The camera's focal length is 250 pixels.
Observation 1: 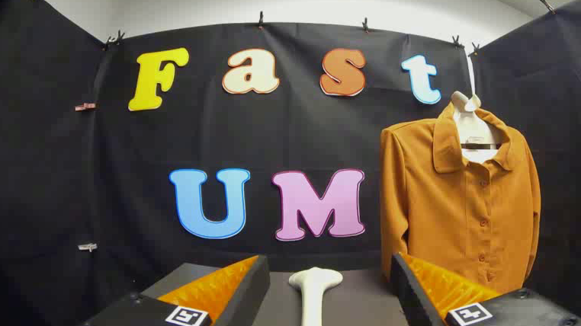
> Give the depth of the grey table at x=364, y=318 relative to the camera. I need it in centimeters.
33.8 centimeters
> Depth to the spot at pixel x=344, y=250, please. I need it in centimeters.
92.9 centimeters
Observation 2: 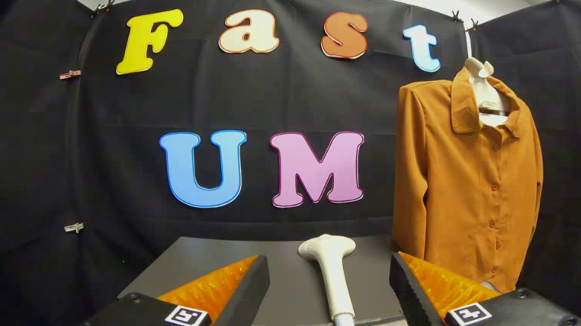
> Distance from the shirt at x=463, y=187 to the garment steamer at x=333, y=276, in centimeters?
30.8 centimeters
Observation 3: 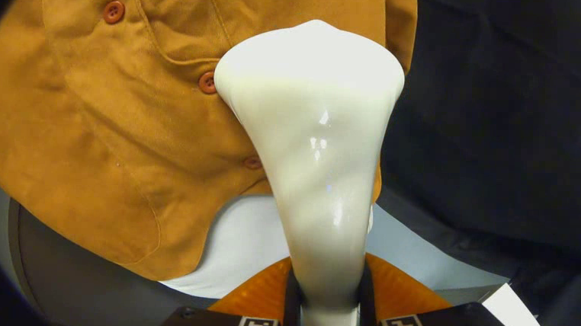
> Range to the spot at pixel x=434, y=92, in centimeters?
53.2 centimeters
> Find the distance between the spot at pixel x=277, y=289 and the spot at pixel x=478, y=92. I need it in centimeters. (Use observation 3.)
59.5 centimeters
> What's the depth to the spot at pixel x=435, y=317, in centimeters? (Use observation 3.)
5.8 centimeters
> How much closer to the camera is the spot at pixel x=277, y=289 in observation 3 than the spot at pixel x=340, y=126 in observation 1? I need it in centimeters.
86.7 centimeters
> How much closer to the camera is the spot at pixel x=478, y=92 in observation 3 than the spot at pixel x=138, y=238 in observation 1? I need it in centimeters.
45.6 centimeters
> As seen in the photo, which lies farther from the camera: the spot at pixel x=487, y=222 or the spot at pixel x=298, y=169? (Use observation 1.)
the spot at pixel x=298, y=169
